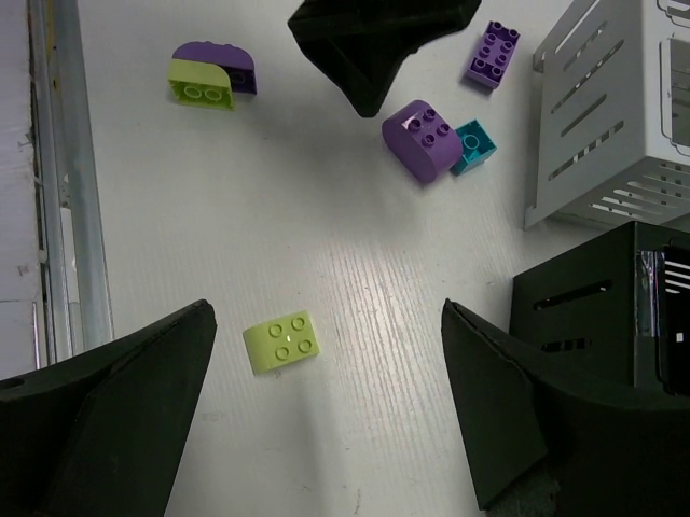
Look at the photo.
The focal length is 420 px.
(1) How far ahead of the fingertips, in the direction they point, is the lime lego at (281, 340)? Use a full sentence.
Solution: Looking down the gripper's axis, the fingertips are behind the lime lego at (281, 340) by 0.061 m.
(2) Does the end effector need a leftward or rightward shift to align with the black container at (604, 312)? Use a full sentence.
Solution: Horizontally, the black container at (604, 312) is offset from the gripper to the right.
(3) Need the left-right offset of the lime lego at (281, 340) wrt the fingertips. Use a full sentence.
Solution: With respect to the gripper tips, the lateral displacement of the lime lego at (281, 340) is 0.038 m to the left.
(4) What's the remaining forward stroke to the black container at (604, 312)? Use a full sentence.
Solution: In the gripper's forward direction, the gap from the tips to the black container at (604, 312) measures 0.042 m.
